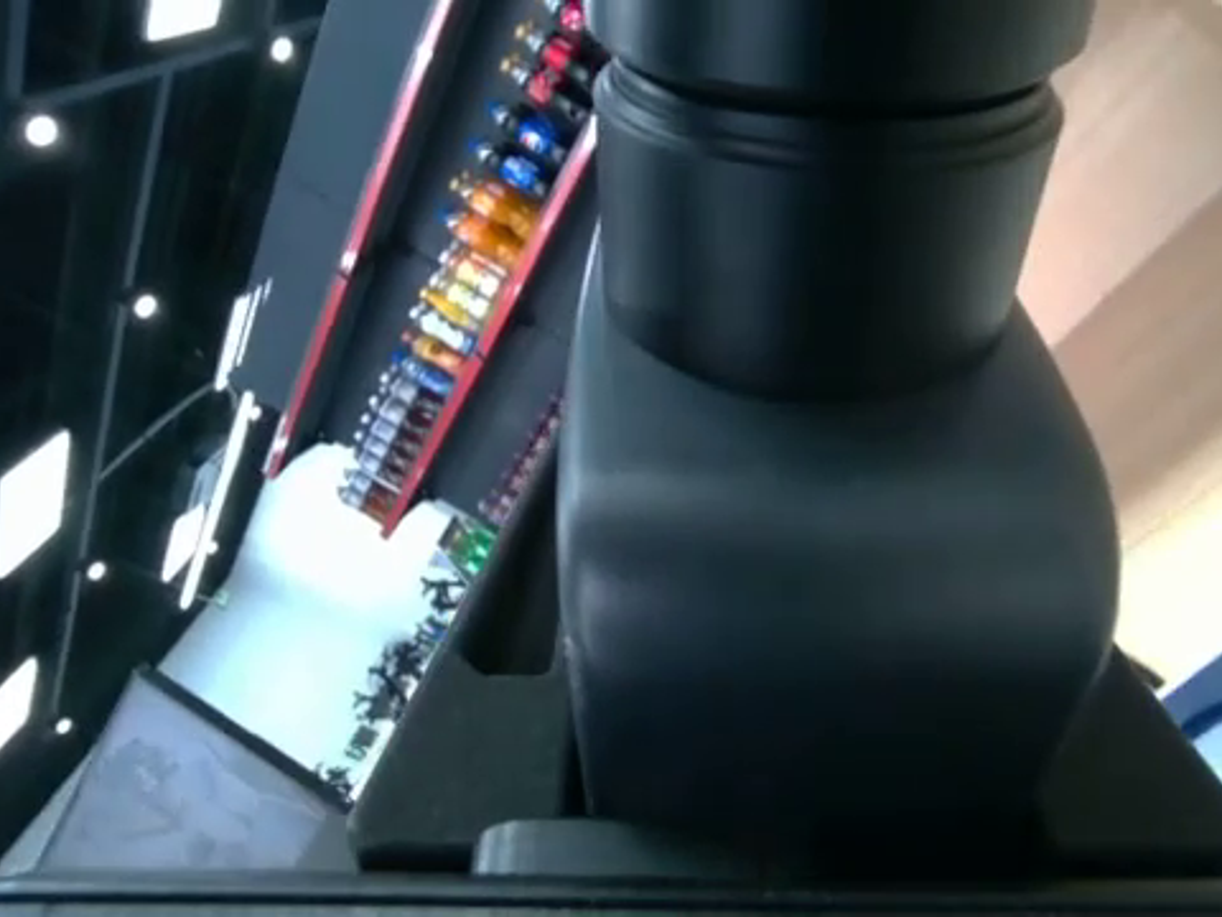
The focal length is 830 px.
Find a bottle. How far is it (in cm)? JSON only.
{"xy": [492, 240], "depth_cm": 202.5}
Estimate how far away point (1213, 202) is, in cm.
36.9
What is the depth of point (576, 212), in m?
2.056
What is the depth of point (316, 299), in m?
2.291
